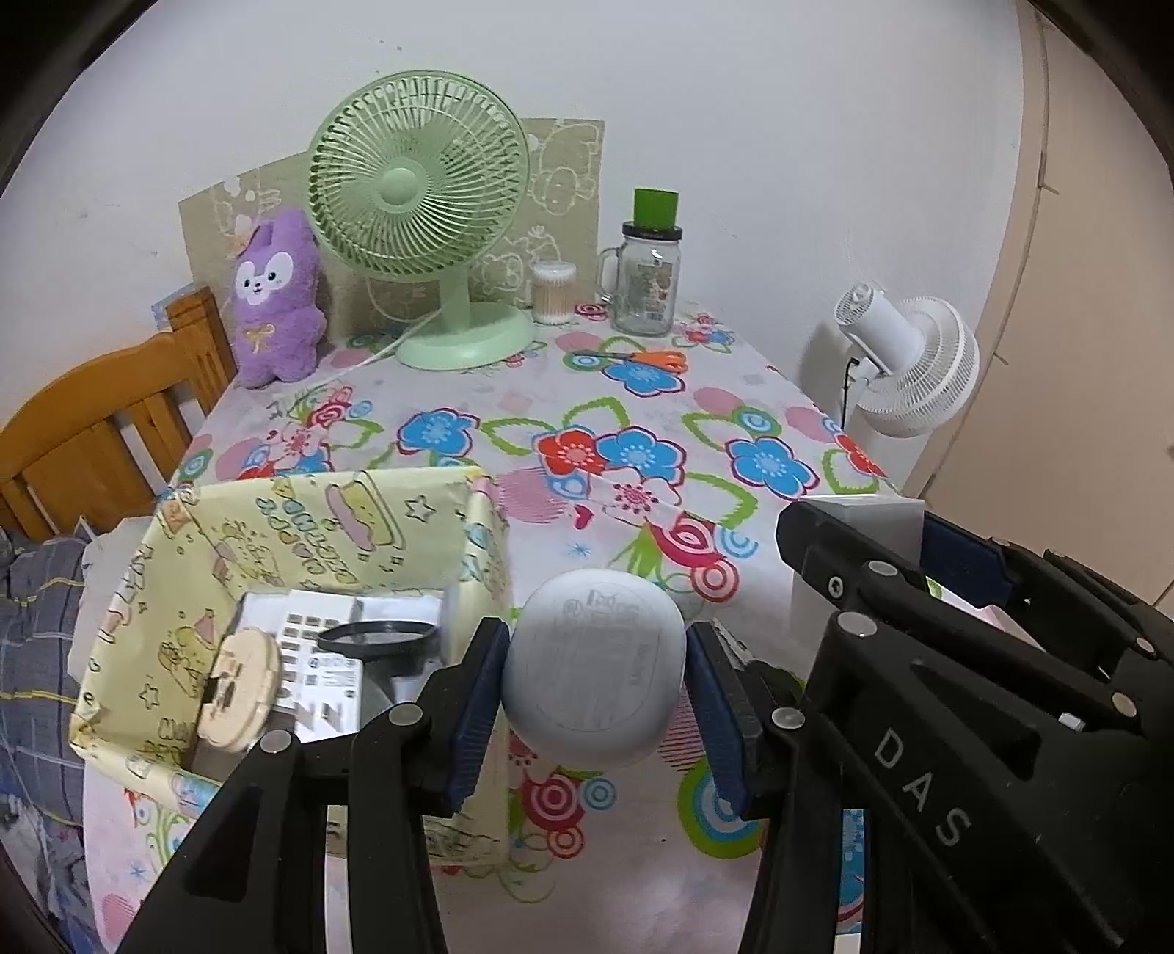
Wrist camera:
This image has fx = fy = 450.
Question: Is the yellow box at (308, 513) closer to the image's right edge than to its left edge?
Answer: no

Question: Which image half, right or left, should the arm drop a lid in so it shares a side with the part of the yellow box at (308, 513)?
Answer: left

